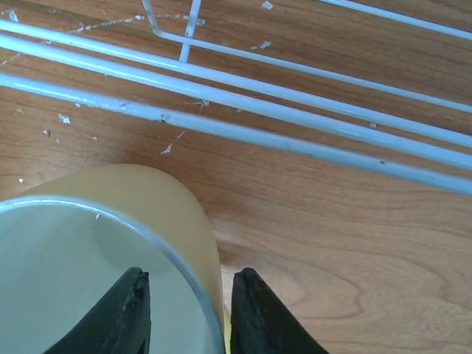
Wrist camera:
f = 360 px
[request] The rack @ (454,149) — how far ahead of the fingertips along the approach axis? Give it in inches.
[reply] 3.3 in.
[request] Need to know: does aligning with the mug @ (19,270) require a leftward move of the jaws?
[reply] Yep.
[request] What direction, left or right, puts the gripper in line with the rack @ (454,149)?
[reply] Right.
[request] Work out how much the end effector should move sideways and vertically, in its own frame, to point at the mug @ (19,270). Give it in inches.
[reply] 2.5 in to the left, then 1.0 in down.
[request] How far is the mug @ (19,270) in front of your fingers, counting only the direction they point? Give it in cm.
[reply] 2.7 cm.
